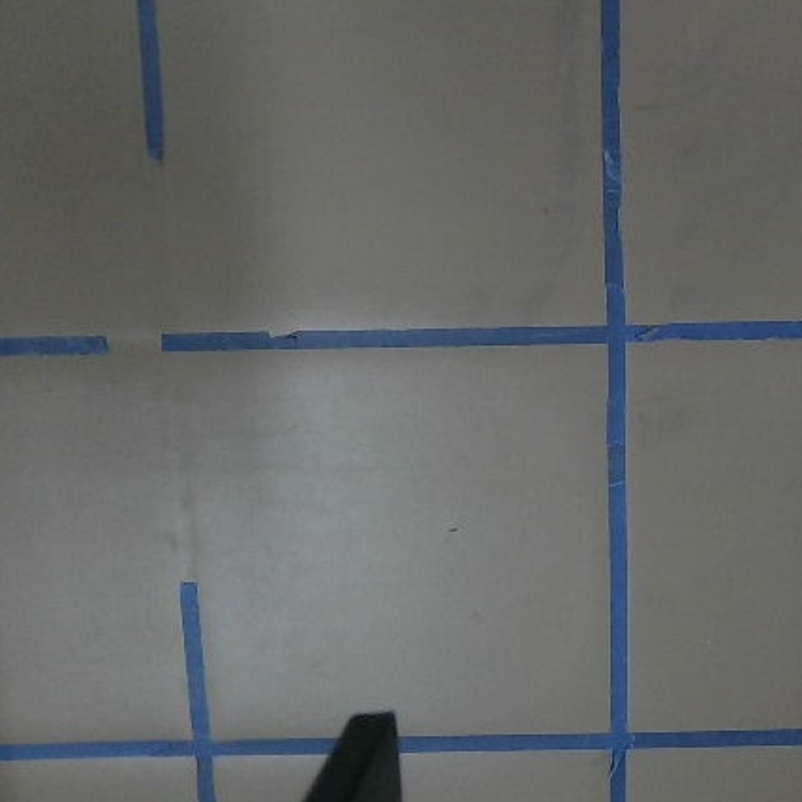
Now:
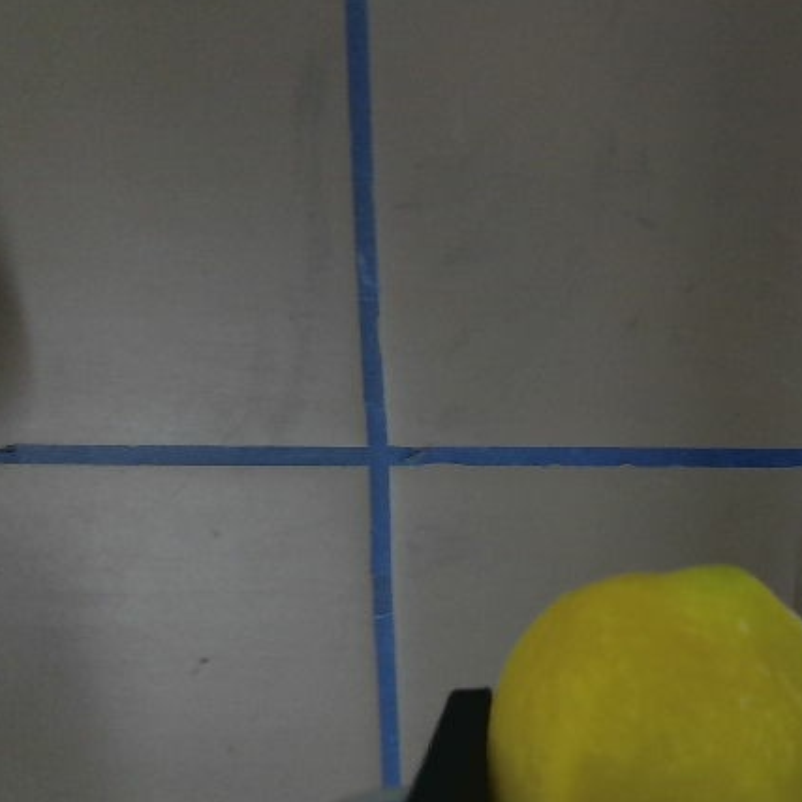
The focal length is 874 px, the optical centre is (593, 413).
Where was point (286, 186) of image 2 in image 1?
[543, 93]
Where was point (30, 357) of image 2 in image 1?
[316, 251]
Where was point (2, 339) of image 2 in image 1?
[293, 235]
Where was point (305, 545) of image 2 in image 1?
[549, 418]
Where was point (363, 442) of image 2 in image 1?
[603, 321]
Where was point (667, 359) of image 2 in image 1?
out of view
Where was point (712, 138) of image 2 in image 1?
out of view
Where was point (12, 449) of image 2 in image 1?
[296, 336]
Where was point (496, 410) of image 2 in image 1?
[722, 288]
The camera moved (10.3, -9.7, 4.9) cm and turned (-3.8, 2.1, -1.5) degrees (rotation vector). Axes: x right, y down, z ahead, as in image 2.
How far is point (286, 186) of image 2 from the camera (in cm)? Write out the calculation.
Match in image 1: (543, 93)
Lens distortion: small
Without the rotation = (543, 93) rotated by (3.8, -2.1, 1.5) degrees = (518, 23)
Parallax in x = 518 - 286 = 232 px
Pixels from centre = 518 - 593 = -75 px
Depth = (focal length · move right - pixels from centre · move ahead) / parallax = (874 · 10.3 - (-75) · 4.9) / 232 = (9002.2 - (-367.5)) / 232 = 9369.7 / 232 = 40.4 cm
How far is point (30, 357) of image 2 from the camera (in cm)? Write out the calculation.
Match in image 1: (316, 251)
Lens distortion: small
Without the rotation = (316, 251) rotated by (3.8, -2.1, 1.5) degrees = (281, 180)
Parallax in x = 281 - 30 = 251 px
Pixels from centre = 281 - 593 = -312 px
Depth = (focal length · move right - pixels from centre · move ahead) / parallax = (874 · 10.3 - (-312) · 4.9) / 251 = (9002.2 - (-1528.8)) / 251 = 10531 / 251 = 42.0 cm
